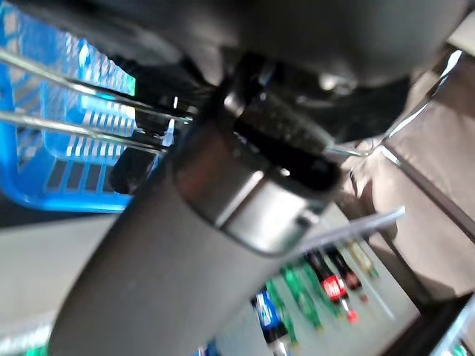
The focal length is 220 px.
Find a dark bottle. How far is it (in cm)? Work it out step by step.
Pixel: (274, 330)
Opposite edges: (261, 328), (279, 319)
Size in the image = √((279 − 261)² + (328 − 319)²) = 20 px
Physical size ≈ 5.5 cm
Distance = focal length × physical size ÷ size in the image = 220 × 5.5 ÷ 20 = 60.5 cm
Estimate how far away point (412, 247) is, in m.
1.309
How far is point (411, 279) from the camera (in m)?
1.292
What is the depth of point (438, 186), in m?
1.173
